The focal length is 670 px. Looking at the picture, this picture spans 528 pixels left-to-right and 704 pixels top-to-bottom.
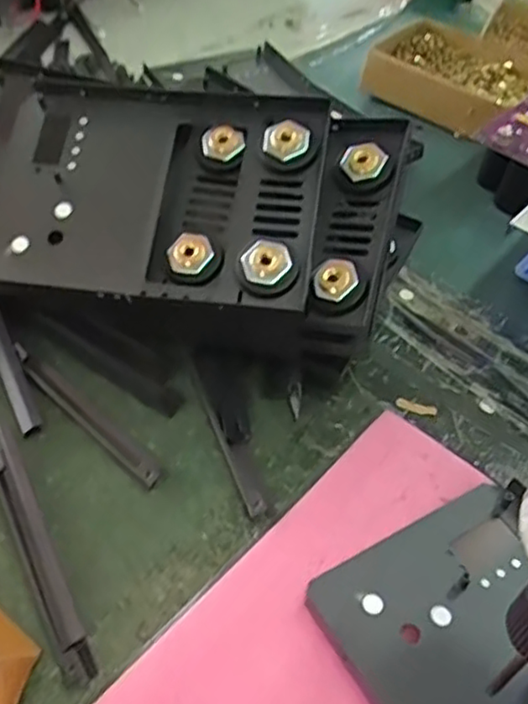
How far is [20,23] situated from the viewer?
2.709 feet

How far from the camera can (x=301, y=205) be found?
43.3cm

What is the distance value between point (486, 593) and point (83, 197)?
13.66 inches

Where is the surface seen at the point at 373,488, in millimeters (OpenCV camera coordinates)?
(68, 86, 420)

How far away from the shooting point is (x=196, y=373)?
0.461m

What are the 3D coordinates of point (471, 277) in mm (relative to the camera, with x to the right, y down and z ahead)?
(172, -62, 568)

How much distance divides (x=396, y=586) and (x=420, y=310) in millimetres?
242

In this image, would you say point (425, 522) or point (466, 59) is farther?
point (466, 59)

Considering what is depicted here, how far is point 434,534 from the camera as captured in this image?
0.389 m

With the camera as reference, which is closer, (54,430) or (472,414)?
(54,430)

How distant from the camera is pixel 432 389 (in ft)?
1.574

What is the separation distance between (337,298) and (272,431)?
0.098m

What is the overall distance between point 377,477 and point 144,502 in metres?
0.147

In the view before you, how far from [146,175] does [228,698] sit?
32.0 centimetres

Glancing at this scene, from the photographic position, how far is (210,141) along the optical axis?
0.455m

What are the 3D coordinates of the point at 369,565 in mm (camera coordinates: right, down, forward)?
(59, 119, 370)

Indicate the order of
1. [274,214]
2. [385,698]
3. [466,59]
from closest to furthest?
[385,698] → [274,214] → [466,59]

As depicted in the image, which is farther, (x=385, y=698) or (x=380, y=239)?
(x=380, y=239)

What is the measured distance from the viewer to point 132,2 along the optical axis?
2.840 ft

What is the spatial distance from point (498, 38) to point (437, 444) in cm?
61.8

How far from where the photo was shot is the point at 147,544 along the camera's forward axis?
1.250ft

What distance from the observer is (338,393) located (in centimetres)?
46.9

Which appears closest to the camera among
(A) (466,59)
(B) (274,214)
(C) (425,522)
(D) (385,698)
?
(D) (385,698)
